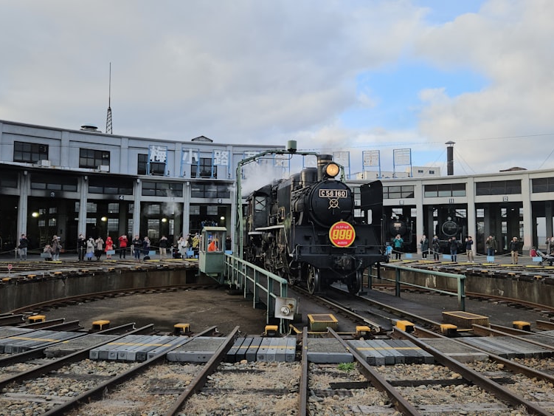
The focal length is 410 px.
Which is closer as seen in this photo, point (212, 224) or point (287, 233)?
point (287, 233)

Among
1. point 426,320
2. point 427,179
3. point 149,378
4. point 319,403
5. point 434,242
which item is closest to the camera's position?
point 319,403

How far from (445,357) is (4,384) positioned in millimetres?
4735

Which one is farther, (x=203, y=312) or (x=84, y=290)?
(x=84, y=290)

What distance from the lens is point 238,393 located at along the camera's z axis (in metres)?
4.07

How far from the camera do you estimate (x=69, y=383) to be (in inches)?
171

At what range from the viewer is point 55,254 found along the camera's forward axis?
68.4ft

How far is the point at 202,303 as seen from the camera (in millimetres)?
12997

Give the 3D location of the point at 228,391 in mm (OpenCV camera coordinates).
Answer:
(-486, 1842, 4122)

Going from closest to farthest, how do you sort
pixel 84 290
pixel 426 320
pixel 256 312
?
pixel 426 320, pixel 256 312, pixel 84 290

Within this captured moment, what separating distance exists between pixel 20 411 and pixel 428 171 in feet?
236

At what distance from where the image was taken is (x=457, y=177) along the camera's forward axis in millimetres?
29801

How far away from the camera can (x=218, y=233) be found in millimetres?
16649

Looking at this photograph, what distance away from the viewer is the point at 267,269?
1522cm

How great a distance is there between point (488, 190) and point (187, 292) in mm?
23418

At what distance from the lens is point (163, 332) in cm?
825

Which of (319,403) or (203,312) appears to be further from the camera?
(203,312)

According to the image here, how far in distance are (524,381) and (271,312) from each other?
6298mm

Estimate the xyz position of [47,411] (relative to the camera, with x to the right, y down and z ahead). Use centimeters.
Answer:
(-195, 173, 355)

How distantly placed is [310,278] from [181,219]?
23.3 meters

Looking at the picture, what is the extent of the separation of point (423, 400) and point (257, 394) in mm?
1599

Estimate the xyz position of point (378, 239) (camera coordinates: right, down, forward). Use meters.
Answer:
(2.98, 0.93, 11.83)

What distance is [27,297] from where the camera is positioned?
12.5 metres
